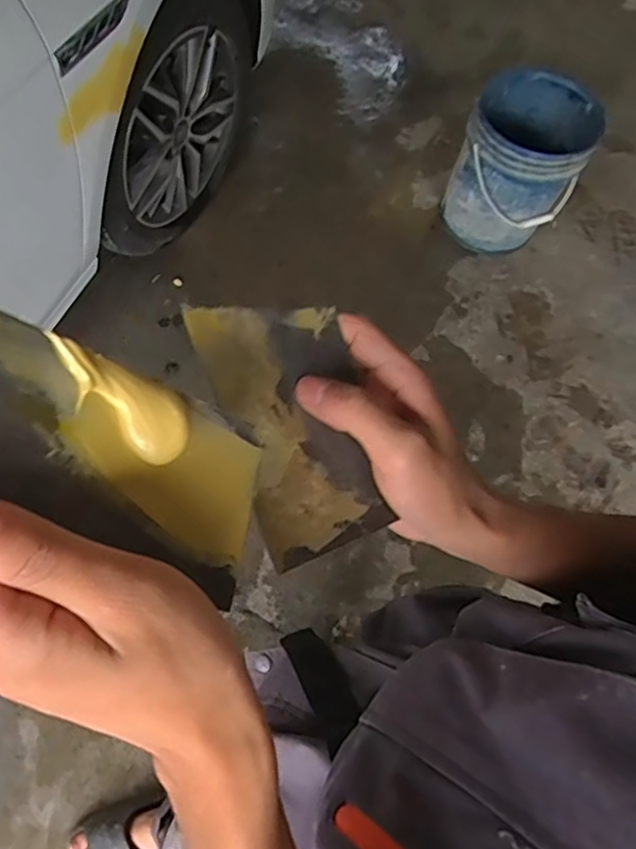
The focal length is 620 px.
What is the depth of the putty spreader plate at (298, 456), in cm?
30.3
